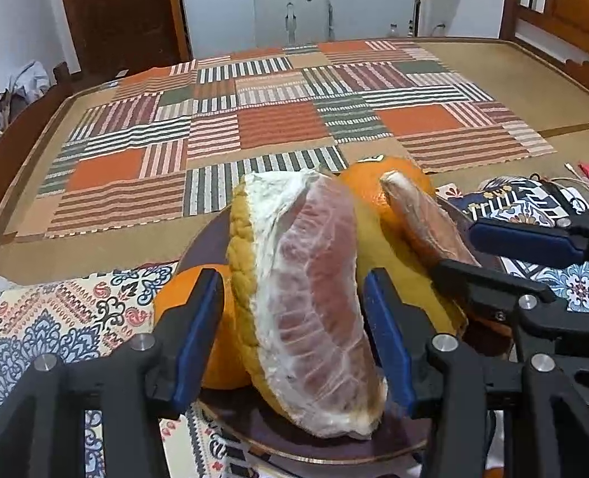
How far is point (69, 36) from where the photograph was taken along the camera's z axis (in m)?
1.83

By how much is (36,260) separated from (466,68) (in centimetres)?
125.8

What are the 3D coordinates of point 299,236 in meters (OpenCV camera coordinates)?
(0.002, -0.001, 0.125)

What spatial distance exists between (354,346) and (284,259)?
0.05m

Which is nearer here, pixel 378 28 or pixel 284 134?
pixel 284 134

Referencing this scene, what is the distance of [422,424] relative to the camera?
133mm

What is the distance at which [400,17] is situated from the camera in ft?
5.77

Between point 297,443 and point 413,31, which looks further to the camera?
point 413,31

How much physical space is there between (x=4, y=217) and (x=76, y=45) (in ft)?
7.19

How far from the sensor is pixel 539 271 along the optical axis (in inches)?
7.97

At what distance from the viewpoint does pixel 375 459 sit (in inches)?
4.84

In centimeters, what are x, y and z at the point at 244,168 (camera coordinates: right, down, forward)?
(-9.0, -12.7, 61.3)

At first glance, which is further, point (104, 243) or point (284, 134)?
point (284, 134)

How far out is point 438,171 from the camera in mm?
574

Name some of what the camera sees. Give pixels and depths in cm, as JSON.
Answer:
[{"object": "patterned cloth", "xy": [15, 332], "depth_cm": 19.5}, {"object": "plate", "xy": [340, 450], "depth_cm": 13.0}, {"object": "striped patchwork cover", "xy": [284, 126], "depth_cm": 70.3}, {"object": "big pomelo wedge", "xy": [312, 304], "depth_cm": 12.4}]

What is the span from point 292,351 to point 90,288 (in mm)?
185

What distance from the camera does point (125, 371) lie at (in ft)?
0.23

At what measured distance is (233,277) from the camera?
0.404 feet
